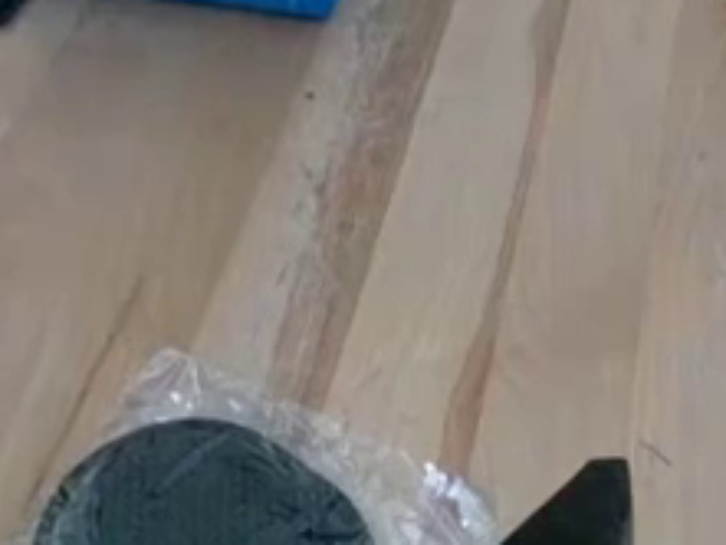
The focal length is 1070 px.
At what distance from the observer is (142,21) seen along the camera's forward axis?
0.450m

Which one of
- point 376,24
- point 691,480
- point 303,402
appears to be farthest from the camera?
point 376,24

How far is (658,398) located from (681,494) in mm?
34

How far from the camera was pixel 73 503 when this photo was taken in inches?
12.73

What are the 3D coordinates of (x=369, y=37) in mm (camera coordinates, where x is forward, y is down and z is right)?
(438, -93, 5)

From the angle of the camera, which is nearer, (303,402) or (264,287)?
(303,402)

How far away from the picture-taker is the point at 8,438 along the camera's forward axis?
0.340 m

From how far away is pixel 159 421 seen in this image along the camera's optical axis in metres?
0.337

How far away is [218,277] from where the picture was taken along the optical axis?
37.1cm

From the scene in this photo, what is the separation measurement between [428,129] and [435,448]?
13.4 cm

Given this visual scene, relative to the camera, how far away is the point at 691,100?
0.407m

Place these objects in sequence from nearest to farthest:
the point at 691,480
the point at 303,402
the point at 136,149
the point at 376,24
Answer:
the point at 691,480
the point at 303,402
the point at 136,149
the point at 376,24

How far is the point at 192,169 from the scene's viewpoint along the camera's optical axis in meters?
0.400

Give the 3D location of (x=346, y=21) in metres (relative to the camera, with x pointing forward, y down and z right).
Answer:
(0.444, -0.101, -0.004)

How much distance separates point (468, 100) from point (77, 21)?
15.6 centimetres

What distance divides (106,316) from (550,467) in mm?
149

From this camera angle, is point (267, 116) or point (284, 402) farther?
point (267, 116)

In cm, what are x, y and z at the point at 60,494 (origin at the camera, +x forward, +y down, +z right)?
(32.5, 6.3, -8.3)

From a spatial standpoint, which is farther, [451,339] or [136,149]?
[136,149]

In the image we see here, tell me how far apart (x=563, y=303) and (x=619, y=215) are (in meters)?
0.045

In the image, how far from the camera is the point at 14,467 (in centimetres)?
33.3

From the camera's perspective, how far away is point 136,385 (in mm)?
347

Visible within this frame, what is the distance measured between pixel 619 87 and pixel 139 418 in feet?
0.710
